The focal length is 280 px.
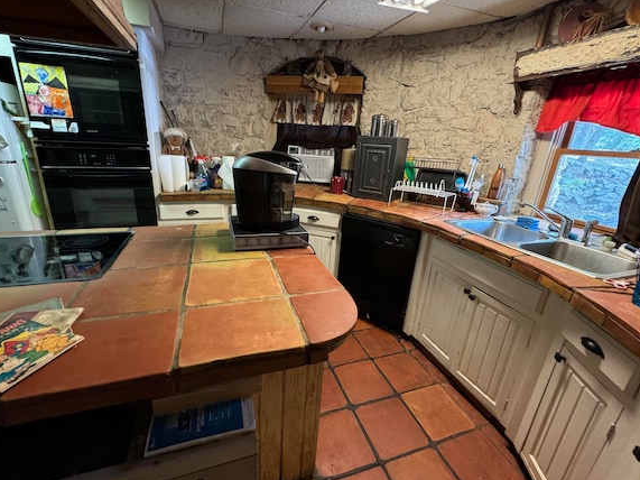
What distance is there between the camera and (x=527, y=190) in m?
2.01

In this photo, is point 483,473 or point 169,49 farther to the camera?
point 169,49

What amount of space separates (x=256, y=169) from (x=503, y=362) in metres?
1.44

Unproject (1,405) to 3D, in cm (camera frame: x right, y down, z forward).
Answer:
(-50, 26, 42)

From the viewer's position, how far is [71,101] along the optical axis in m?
1.67

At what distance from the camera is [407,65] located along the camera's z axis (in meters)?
2.30

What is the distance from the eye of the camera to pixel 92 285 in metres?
0.75

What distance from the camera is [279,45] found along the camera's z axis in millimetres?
2478

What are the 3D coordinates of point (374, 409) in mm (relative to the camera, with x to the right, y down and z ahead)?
(283, 893, 1523)

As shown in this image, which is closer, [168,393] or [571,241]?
[168,393]

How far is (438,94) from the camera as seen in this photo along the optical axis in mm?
2220

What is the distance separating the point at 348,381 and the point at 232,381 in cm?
117

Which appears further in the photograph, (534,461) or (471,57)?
(471,57)

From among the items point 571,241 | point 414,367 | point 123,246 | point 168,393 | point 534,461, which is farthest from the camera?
point 414,367

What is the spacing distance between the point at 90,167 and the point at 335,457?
2.24 metres

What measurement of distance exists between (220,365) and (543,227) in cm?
211

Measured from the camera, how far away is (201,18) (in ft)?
6.69

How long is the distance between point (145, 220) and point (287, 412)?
179 cm

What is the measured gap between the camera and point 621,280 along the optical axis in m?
1.09

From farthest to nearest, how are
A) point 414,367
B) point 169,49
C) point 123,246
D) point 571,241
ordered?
point 169,49, point 414,367, point 571,241, point 123,246

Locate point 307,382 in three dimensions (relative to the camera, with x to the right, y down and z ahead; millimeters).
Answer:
(-44, 467, 932)

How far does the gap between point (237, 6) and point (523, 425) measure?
2.86 metres

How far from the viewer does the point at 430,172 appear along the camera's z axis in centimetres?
216
